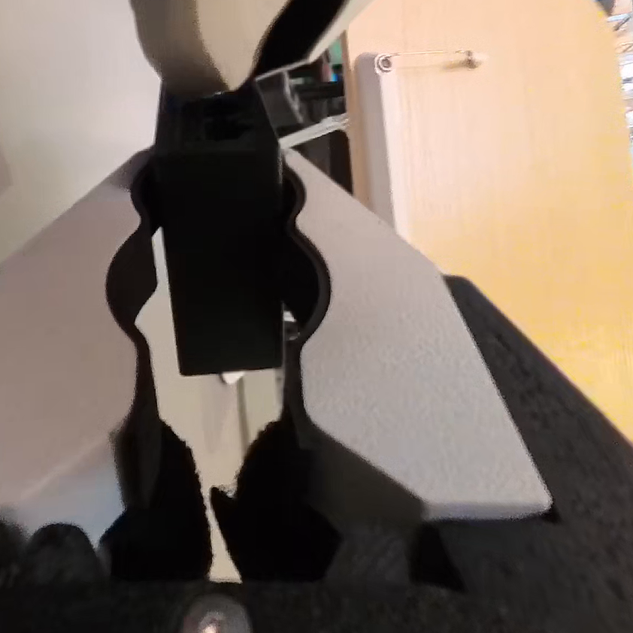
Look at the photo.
Looking at this photo, would you say the spot at (x=416, y=59) is nearer to the camera than the spot at (x=350, y=204)?
[a] No
[b] Yes
Answer:
[a]
Need depth of the spot at (x=1, y=63) from the camera.
[a] 177 millimeters
[b] 115 millimeters
Answer:
[a]
Tell me the distance from the camera to the spot at (x=136, y=623).
[a] 53 millimeters
[b] 35 millimeters
Answer:
[a]
Give me the range from the camera to the spot at (x=374, y=46).
[a] 744 millimeters
[b] 395 millimeters
Answer:
[b]
What's the z-distance of the spot at (x=326, y=579) from the camera?
[a] 41 millimeters
[b] 63 millimeters
[c] 96 millimeters
[d] 27 millimeters
Answer:
[b]
How far does the spot at (x=48, y=343) lie from the point of view of this shot?
[a] 79 millimeters
[b] 132 millimeters
[c] 47 millimeters
Answer:
[a]
Length of the straight line joining the spot at (x=326, y=579) and the spot at (x=136, y=623)? (Unit: mm)
Answer:
18 millimeters.
Q: distance between the spot at (x=374, y=46) and the spot at (x=48, y=343)?
[a] 952 millimeters
[b] 236 millimeters
[c] 598 millimeters
[d] 376 millimeters
Answer:
[d]
